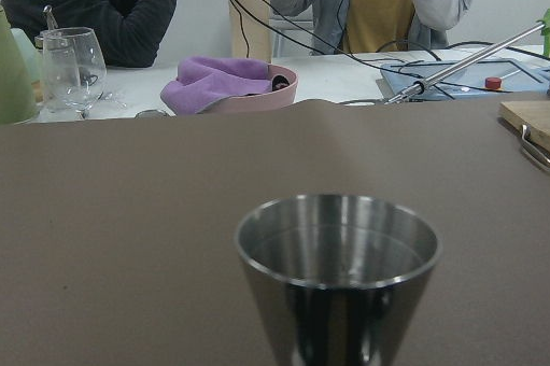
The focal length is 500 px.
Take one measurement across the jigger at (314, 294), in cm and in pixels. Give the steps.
Physical size ~ 5.3 cm
Edges: (253, 294), (421, 294)
Size in pixels = 421 - 253 = 168 px
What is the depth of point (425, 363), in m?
0.267
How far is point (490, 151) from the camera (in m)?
0.509
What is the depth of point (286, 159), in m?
0.500
